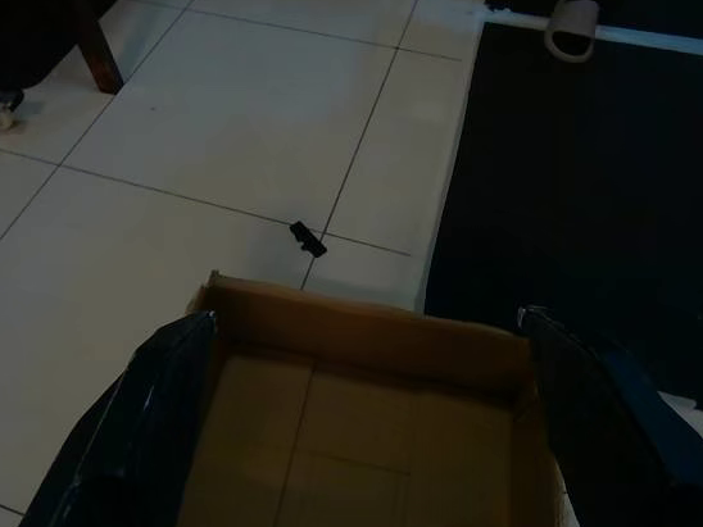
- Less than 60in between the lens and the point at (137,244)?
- Yep
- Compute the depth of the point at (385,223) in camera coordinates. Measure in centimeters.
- 90.3cm
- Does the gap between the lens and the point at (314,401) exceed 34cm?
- Yep
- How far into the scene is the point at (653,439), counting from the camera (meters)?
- 0.075m
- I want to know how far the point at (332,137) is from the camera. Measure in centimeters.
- 100.1cm
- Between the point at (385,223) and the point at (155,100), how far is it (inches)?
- 21.7in
